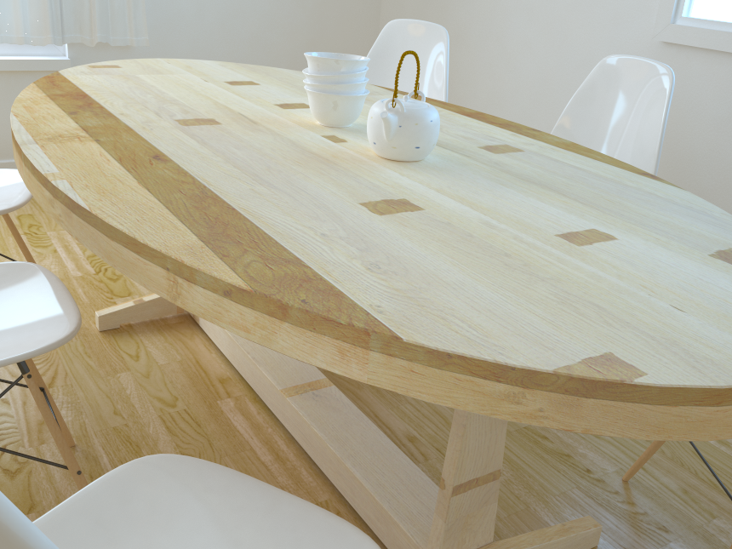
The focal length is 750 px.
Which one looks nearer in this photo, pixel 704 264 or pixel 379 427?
pixel 704 264

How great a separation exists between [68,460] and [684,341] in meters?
1.05

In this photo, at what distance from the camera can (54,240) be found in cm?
285

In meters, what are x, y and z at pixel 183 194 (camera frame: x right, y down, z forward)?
(-0.29, -0.13, 1.19)

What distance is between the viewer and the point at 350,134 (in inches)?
66.0

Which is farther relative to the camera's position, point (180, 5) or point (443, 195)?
point (180, 5)

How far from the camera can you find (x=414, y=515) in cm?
149

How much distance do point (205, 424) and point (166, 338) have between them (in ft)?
1.50

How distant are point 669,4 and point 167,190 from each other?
218cm

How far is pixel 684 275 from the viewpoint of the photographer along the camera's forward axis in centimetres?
104

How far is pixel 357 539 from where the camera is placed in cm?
88

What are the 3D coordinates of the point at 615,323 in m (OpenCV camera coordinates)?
(0.29, 0.06, 0.88)

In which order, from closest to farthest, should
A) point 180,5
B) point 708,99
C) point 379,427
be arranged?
point 379,427, point 708,99, point 180,5

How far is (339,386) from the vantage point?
2.07 meters

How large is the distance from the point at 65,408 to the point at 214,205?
99cm

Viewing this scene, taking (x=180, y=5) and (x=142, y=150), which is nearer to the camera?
(x=142, y=150)

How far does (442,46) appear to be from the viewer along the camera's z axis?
2.61 metres

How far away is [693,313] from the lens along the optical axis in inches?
36.5

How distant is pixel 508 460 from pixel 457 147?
762 millimetres

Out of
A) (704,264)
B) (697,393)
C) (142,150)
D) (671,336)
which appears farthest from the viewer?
(142,150)

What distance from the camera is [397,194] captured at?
128cm

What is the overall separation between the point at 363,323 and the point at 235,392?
1.25 m

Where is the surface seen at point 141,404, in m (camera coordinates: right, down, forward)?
(-0.57, 0.33, 1.92)
